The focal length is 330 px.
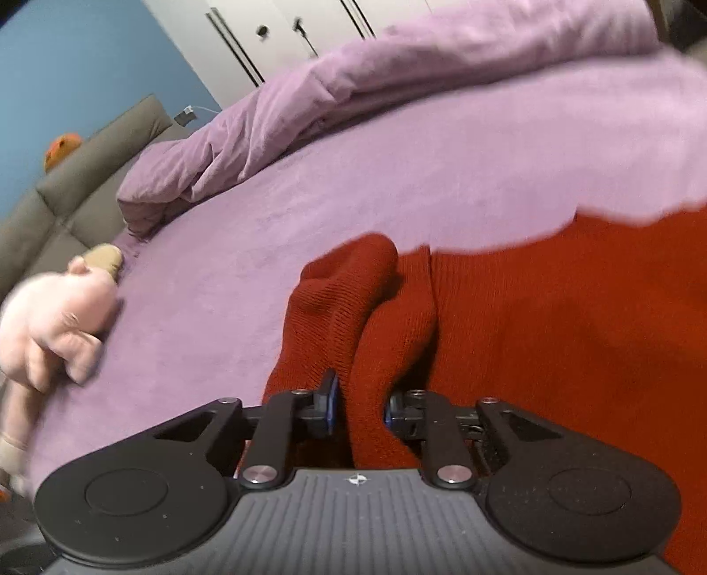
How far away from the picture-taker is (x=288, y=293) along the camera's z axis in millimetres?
322

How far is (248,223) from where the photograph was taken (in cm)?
51.1

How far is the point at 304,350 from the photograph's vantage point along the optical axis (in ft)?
0.522

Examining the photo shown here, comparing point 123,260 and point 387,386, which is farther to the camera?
point 123,260

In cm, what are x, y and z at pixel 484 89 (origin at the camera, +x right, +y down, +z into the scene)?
(22.0, -36.7, 45.9)

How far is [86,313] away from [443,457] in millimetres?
686

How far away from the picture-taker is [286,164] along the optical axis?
0.646m

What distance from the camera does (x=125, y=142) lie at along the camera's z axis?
115.9 centimetres

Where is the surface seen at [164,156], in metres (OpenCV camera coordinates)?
(-0.606, -0.449, 0.834)

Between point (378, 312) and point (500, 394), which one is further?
point (378, 312)

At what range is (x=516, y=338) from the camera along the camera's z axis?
5.58 inches

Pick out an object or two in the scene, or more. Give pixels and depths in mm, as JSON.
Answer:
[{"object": "garment", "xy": [530, 332], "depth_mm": 144}]

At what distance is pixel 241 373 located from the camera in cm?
27.6

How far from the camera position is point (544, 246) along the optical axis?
0.179m

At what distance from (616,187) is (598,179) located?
0.064 feet

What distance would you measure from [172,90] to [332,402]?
8.026 feet

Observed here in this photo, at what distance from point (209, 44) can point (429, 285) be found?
8.105 feet

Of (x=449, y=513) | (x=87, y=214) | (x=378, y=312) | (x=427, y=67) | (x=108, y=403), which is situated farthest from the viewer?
(x=87, y=214)
